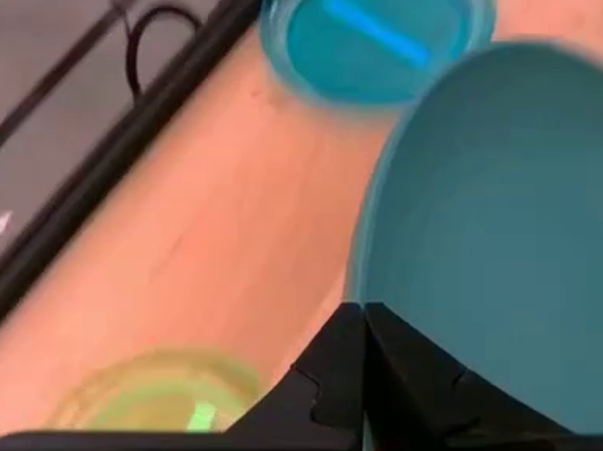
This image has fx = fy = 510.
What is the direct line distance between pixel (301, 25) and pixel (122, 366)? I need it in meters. 0.256m
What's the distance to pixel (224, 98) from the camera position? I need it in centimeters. 35.5cm
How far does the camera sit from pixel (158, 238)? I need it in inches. 12.5in
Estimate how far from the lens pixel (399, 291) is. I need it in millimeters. 136mm
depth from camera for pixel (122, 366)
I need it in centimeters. 28.6cm
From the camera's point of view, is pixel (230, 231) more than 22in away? No
